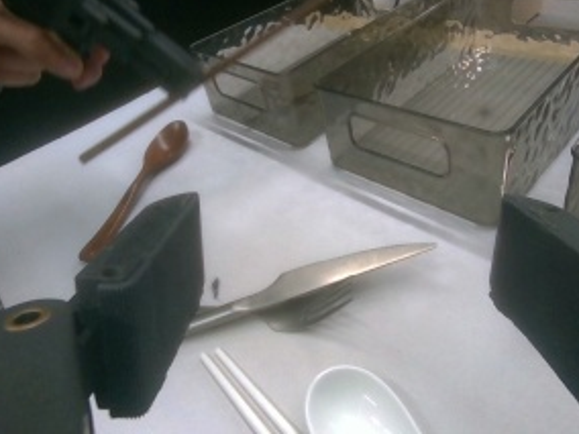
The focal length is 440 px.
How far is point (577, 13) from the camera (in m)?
0.415
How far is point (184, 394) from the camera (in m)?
0.244
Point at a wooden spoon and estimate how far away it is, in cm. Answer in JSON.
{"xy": [168, 145], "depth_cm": 43.5}
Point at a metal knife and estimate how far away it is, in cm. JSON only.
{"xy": [325, 274], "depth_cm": 26.8}
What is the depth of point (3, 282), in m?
0.349
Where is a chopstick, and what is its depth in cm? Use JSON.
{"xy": [243, 386], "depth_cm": 24.2}
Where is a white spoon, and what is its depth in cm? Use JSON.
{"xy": [353, 406], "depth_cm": 20.8}
